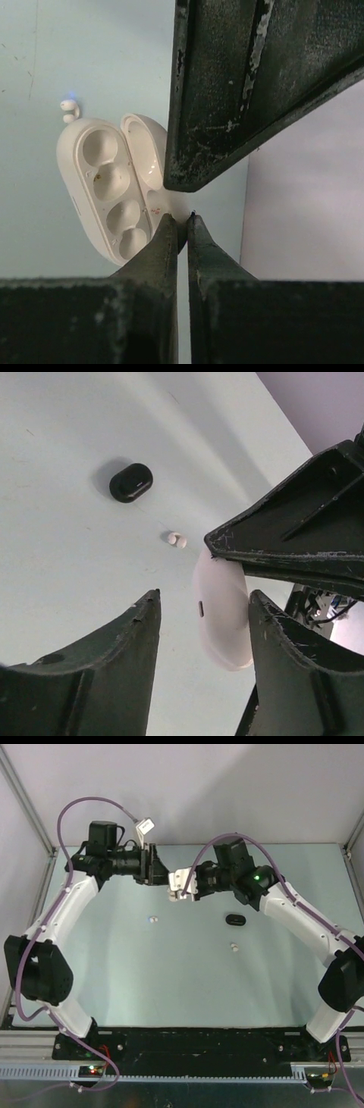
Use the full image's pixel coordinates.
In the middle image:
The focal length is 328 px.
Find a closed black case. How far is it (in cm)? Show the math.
Pixel: (130, 482)
Edges: (111, 496), (149, 471)
Span in the image = √((149 - 111)² + (496 - 471)²) = 45 px
True span ≈ 6.2 cm
Depth = focal length · true span / span in the image = 328 · 6.2 / 45 = 45.2 cm
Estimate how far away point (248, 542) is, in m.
0.16
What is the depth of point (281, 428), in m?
0.70
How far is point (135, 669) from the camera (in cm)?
9.7
